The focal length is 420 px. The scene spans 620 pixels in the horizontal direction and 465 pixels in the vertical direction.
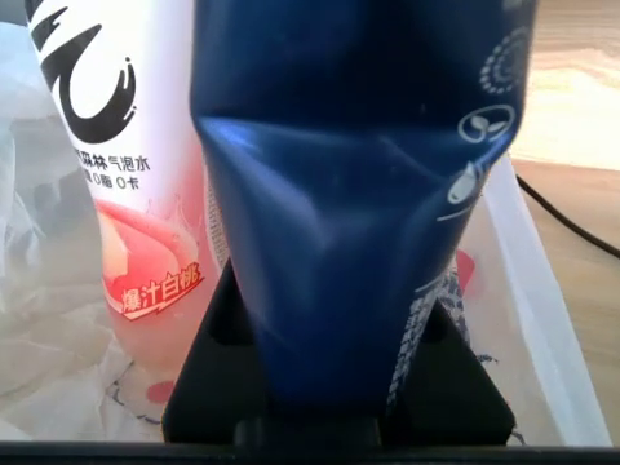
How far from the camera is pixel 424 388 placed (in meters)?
0.072

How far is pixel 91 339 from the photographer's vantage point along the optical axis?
19.3cm

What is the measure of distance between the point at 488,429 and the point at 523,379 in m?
0.085

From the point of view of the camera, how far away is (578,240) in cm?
30.6

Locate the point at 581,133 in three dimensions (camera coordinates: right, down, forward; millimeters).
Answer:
(255, -93, 411)

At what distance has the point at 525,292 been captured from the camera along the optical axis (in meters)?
0.147

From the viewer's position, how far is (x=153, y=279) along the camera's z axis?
0.531ft

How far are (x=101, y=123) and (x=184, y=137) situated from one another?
26mm

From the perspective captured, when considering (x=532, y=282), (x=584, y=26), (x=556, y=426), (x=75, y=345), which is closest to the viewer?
(x=556, y=426)

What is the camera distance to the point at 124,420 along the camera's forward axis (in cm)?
17.1

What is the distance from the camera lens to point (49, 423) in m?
0.166

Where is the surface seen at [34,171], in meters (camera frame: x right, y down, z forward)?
(-0.111, -0.025, 0.162)

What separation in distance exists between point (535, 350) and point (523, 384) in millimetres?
12

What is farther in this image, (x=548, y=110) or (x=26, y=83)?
(x=548, y=110)

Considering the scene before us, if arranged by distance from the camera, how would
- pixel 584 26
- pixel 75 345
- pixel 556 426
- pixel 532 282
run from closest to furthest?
pixel 556 426
pixel 532 282
pixel 75 345
pixel 584 26

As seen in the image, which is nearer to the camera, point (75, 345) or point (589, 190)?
point (75, 345)

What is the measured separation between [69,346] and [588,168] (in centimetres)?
45.7

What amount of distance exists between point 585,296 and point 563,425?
0.165m

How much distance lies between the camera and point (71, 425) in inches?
6.54

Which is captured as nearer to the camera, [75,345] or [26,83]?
[26,83]

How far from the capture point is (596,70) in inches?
15.08

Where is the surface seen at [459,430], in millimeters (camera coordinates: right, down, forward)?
(23, 30, 65)

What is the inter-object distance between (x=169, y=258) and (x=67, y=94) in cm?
6.6
